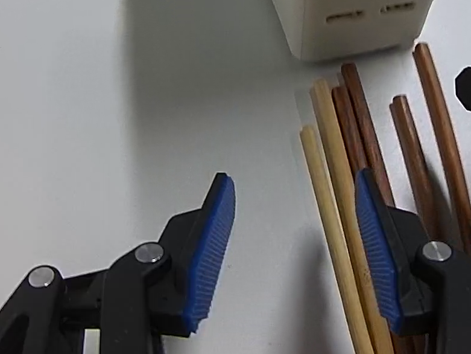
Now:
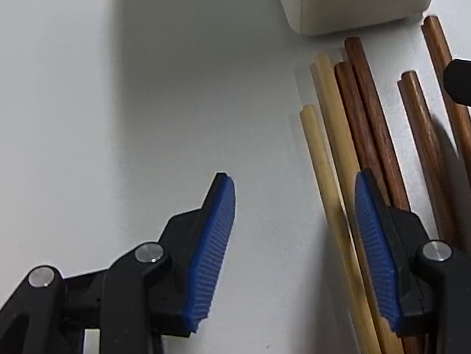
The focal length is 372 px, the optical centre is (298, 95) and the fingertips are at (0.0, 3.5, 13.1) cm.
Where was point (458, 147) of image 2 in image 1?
[443, 166]
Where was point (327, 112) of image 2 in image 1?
[324, 132]
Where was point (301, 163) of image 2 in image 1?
[300, 177]
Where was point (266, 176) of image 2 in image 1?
[267, 187]
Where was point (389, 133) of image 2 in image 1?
[381, 151]
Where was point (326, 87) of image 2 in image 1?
[324, 109]
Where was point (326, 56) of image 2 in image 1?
[324, 81]
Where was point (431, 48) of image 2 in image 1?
[421, 73]
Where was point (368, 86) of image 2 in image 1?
[362, 108]
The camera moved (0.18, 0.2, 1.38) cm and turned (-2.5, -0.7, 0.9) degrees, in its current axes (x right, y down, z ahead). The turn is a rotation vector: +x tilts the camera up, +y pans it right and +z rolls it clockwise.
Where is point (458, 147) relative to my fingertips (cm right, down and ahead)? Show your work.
Match in image 1: (443, 166)
Lens distortion: noticeable, but triangulation still works here
Without the rotation = (443, 166) rotated by (2.5, 0.7, -0.9) degrees = (448, 147)
Shift in x = 448 − 458 = -10 px
Pixels from centre = 448 − 298 = 150 px
Depth = (focal length × move right − pixels from centre × move ahead) / shift = (372 × 0.18 − 150 × 1.38) / (-10) = (66.96 − 207) / (-10) = -140.04 / (-10) = 14.0 cm
Right of the camera ≈ 6.4 cm
Down from the camera ≈ 2.1 cm
Offset = (right, down, depth) − fingertips = (6.4, 2.1, 14.0) − (0.0, 3.5, 13.1) = (6.4, -1.4, 0.9) cm
Between the fingers? no
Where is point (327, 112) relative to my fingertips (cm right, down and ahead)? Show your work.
Match in image 1: (324, 132)
Lens distortion: small
Without the rotation = (324, 132) rotated by (2.5, 0.7, -0.9) degrees = (329, 115)
Shift in y = 115 − 112 = 3 px, too small to triangulate
Estimated depth ≈ 15.1 cm
Right of the camera = (x − centre x) × depth / focal length = (327 − 298) × 15.1 / 372 = 1.2 cm
Down from the camera = (y − centre y) × depth / focal length = (112 − 95) × 15.1 / 372 = 0.7 cm
Offset = (right, down, depth) − fingertips = (1.2, 0.7, 15.1) − (0.0, 3.5, 13.1) = (1.2, -2.8, 2.0) cm
Between the fingers? no
